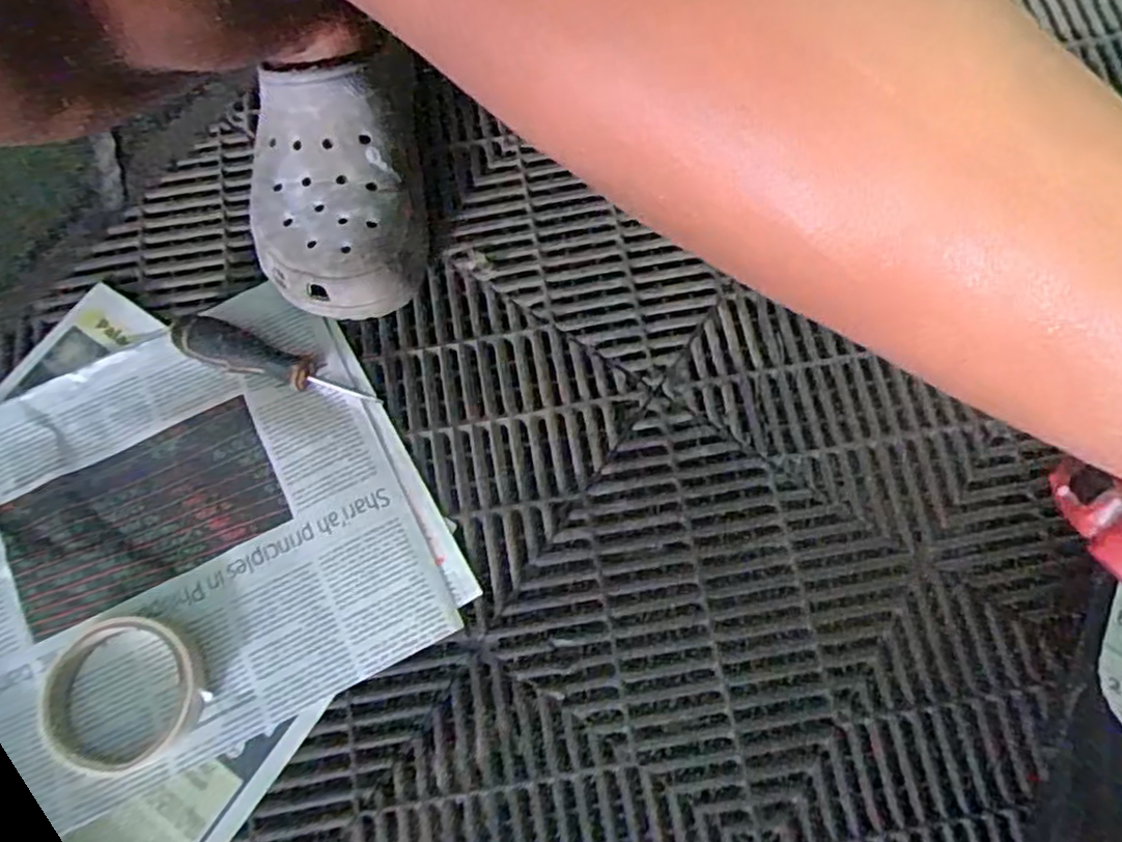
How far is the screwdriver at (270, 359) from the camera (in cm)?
50.3
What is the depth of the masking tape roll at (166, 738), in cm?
44.3
